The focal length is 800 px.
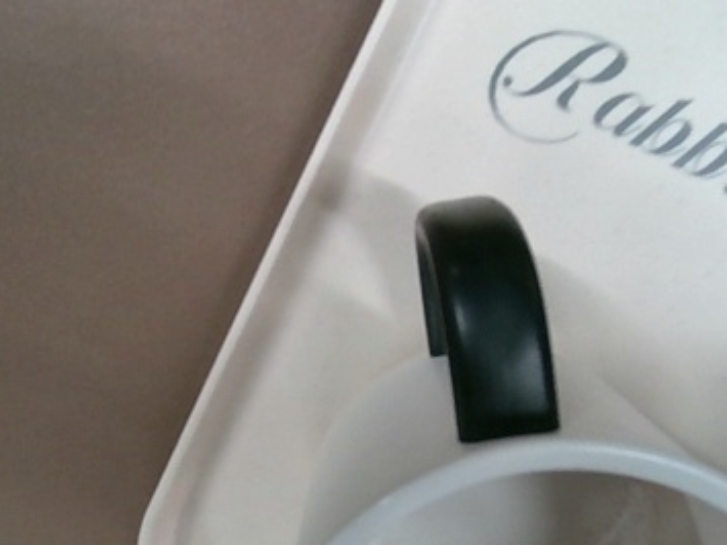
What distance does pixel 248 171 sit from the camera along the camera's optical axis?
0.647 feet

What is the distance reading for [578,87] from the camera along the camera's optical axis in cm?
18.9

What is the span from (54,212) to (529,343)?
0.441ft

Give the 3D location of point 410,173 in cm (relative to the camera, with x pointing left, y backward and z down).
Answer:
(-1.1, -19.3, -2.3)

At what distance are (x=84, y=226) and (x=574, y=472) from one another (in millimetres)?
136

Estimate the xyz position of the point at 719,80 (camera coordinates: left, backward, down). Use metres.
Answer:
(-0.082, -0.188, -0.044)

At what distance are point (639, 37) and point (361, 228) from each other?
77mm

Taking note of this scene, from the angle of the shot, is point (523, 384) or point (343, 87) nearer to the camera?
point (523, 384)

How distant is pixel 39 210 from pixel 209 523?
0.092m

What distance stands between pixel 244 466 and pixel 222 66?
100 millimetres

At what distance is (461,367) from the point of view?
11.8 cm

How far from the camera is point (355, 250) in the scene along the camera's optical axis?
0.196m

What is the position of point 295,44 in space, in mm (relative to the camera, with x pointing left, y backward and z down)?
(16, -193, -54)

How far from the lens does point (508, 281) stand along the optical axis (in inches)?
4.70

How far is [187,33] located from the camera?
0.193 m

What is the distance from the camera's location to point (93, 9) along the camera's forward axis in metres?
0.193

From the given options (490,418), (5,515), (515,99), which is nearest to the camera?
(490,418)

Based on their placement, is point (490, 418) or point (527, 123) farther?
point (527, 123)

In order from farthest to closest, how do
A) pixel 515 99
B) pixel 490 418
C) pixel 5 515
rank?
pixel 5 515 → pixel 515 99 → pixel 490 418

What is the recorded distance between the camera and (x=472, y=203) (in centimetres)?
13.1

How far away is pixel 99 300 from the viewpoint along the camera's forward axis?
203mm

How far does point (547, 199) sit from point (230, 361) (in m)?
0.086

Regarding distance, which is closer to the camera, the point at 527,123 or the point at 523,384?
the point at 523,384
